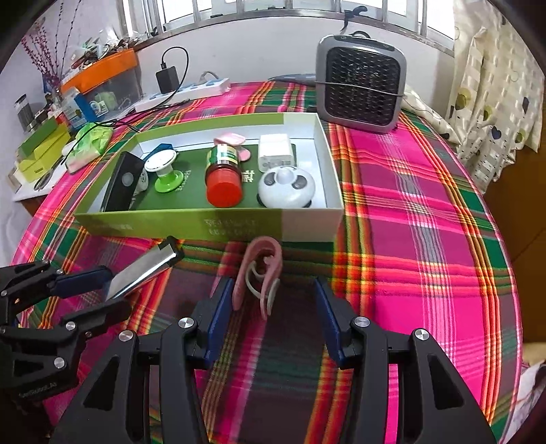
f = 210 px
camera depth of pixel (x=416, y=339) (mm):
60
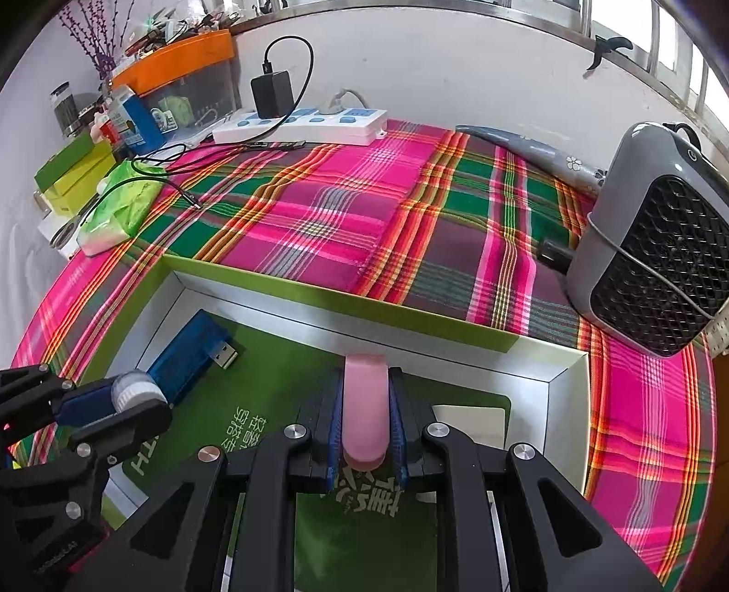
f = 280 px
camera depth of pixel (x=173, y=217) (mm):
230
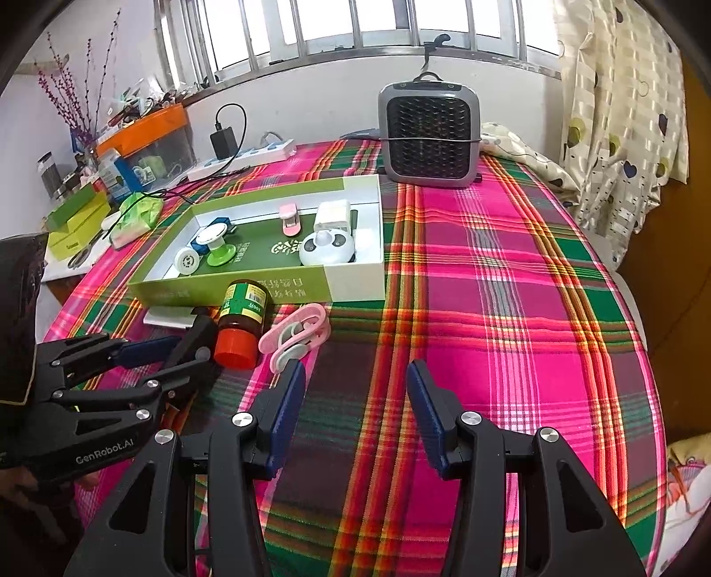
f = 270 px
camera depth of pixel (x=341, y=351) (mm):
168
